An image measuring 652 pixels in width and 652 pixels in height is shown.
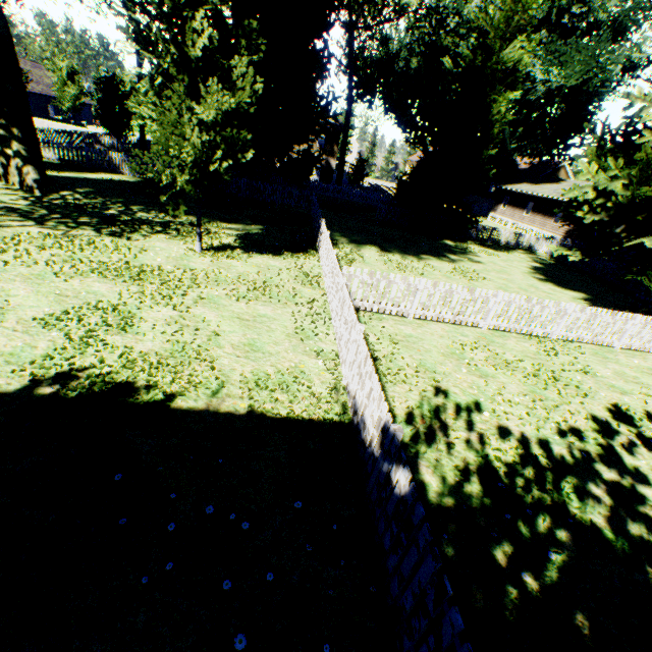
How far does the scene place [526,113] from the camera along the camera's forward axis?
122ft

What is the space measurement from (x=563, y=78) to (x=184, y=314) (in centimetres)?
4153

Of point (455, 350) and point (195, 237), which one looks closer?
point (455, 350)

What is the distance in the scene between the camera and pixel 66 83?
3962cm

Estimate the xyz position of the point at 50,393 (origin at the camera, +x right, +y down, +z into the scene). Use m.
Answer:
(-4.13, 1.02, 4.89)

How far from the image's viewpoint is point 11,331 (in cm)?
595

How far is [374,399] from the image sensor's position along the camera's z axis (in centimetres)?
452

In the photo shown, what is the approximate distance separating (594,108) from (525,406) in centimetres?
3950

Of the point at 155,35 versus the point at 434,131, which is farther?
the point at 434,131

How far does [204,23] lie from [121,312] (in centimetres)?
720

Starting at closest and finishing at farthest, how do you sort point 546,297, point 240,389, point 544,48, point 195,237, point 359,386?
point 359,386
point 240,389
point 195,237
point 546,297
point 544,48

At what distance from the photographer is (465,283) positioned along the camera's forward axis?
14.7 metres

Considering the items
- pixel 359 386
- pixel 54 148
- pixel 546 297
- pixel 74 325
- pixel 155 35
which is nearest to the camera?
pixel 359 386

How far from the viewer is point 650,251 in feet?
45.1

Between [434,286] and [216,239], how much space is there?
8.80 m

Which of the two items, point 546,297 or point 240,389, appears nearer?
point 240,389

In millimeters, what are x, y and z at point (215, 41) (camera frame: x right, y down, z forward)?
(-2887, -7438, 8516)

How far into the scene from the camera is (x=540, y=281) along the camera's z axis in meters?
18.1

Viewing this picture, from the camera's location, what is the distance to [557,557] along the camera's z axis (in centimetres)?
416

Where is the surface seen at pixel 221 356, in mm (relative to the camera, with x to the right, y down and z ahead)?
(-2088, 601, 6520)

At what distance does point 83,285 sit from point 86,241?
350 cm

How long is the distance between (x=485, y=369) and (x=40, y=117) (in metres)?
73.7

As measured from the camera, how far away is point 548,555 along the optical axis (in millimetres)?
4129
